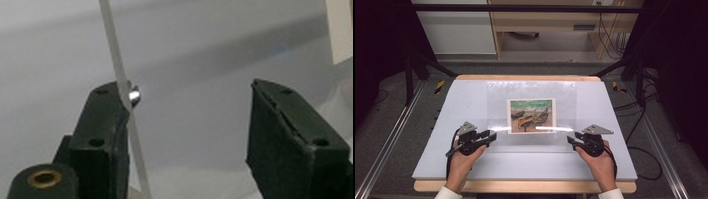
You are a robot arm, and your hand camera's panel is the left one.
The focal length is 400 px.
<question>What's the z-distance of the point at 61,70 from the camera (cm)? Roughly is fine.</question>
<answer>Approx. 19 cm.</answer>
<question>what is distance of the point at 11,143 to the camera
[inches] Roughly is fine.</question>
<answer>Approx. 6 in.</answer>
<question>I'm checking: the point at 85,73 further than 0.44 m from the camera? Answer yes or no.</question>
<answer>No.</answer>
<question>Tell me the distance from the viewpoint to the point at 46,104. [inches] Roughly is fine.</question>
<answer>Approx. 7 in.</answer>
